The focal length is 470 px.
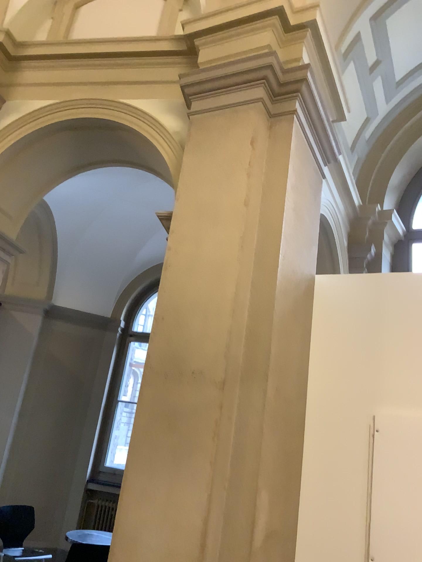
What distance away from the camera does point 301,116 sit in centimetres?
349

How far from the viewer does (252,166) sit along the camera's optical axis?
9.80 feet

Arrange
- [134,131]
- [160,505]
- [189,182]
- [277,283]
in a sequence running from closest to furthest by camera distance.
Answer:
[160,505] → [277,283] → [189,182] → [134,131]

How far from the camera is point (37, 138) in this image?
3.92m

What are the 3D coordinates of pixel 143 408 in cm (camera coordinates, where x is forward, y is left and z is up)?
(273, 40, -75)

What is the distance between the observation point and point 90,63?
3932mm

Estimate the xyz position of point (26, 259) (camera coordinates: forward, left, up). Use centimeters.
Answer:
(457, 180, 20)

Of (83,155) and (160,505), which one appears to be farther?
(83,155)

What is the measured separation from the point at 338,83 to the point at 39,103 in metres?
2.48

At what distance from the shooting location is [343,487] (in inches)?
123

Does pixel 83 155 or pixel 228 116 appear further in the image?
pixel 83 155

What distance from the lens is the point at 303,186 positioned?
352cm

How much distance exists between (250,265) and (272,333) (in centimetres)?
43

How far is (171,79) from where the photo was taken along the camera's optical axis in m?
3.79

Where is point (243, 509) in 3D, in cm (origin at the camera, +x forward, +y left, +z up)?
(244, -17, -119)

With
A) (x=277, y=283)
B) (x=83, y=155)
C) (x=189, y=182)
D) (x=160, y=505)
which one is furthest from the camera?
(x=83, y=155)

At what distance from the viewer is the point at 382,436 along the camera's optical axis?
3.09 m

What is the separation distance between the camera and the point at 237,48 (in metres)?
3.44

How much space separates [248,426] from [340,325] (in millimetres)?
1279

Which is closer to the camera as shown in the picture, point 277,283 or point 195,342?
point 195,342

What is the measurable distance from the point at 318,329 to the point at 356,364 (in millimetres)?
386

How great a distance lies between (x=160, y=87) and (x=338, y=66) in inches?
57.4

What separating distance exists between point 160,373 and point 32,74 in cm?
292
